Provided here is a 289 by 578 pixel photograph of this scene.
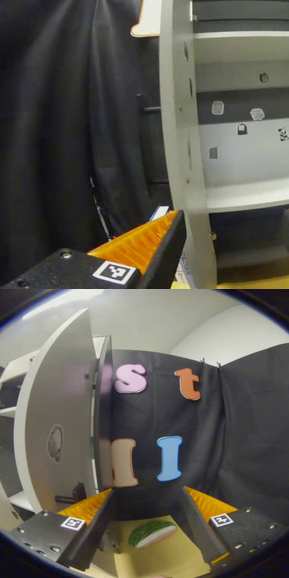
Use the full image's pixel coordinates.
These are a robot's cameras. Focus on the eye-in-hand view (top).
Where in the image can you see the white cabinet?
[277,188]

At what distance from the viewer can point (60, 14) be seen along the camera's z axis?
0.67 meters

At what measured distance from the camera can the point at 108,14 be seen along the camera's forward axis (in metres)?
0.87

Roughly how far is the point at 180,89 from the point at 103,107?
669 millimetres

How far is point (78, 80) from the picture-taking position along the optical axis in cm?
81.3

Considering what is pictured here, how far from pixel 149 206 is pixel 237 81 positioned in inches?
26.11

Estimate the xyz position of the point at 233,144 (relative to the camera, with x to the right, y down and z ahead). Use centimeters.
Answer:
(28.8, 0.3, 70.1)

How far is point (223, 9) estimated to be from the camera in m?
0.55

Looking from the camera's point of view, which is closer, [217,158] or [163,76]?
[163,76]

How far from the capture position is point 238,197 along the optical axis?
1.670ft

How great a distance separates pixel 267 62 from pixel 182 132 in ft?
1.85

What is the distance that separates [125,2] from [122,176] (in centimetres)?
83.6

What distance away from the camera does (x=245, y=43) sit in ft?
1.54

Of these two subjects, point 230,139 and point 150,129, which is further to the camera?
point 150,129

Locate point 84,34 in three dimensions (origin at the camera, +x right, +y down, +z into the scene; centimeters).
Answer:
(-28.8, -47.5, 81.5)

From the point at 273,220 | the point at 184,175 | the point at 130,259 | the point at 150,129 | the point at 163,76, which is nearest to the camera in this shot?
the point at 130,259

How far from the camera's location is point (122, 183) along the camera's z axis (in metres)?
0.92

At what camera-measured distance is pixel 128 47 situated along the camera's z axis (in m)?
0.86
